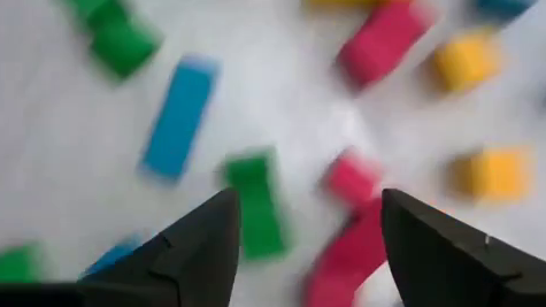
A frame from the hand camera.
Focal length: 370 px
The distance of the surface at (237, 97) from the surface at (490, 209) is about 18.6 cm.
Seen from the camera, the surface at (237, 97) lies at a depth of 25.0 cm.
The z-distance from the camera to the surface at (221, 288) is 8.4 cm.
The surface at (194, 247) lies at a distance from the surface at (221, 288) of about 1.9 cm.
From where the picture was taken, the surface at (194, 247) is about 6.9 cm away.
